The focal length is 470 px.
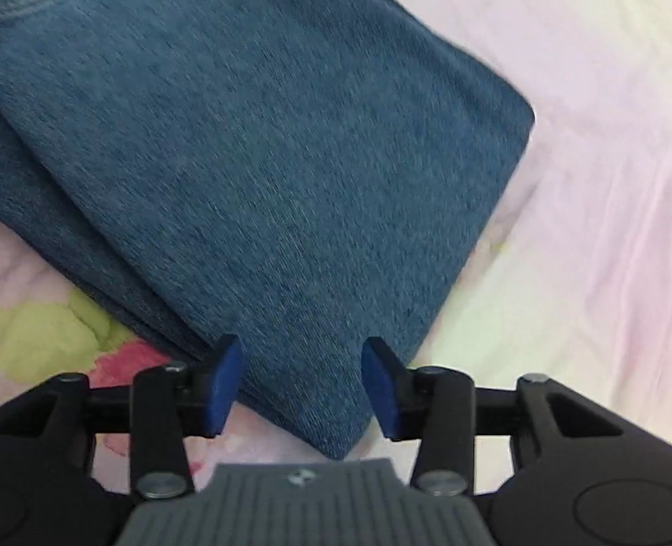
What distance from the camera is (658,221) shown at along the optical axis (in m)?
0.287

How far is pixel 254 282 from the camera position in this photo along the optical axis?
0.189m

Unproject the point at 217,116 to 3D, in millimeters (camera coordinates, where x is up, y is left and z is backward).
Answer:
(73, 55, -209)

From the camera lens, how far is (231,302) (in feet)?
0.602

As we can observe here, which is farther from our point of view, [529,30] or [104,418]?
[529,30]

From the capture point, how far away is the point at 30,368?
0.162 m

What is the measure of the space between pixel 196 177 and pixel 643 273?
0.925ft

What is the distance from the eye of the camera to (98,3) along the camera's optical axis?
0.664 feet

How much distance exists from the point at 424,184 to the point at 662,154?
237 millimetres

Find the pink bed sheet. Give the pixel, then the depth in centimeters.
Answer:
[628,93], 31.2 centimeters

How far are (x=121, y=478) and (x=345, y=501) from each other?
5.24 inches

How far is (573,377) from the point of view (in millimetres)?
234

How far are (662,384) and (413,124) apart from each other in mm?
234

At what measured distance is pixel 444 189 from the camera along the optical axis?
0.763 ft

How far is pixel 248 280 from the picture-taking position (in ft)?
0.619

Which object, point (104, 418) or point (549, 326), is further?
point (549, 326)

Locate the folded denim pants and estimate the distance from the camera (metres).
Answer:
(208, 112), 0.208 metres

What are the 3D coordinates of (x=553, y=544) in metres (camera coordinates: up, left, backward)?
(-0.034, -0.027, -0.048)
